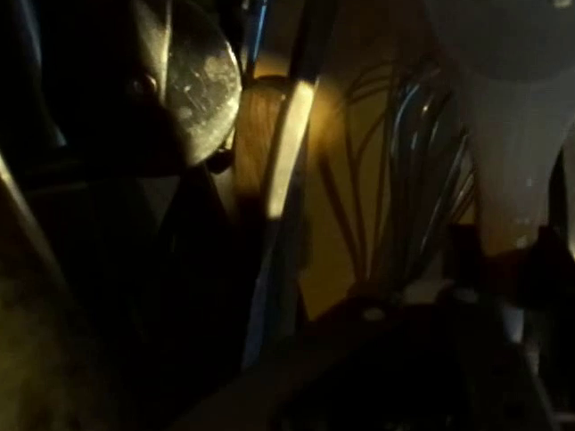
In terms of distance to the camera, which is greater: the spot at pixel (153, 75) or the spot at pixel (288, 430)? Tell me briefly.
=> The spot at pixel (153, 75) lies farther out.
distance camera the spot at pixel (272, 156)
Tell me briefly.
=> It's roughly 8 inches from the lens.
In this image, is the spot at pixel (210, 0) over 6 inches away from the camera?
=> yep
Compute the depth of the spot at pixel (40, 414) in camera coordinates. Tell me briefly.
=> It's about 4 inches away.
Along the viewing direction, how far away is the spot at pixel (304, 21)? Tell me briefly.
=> Somewhere near 8 inches.
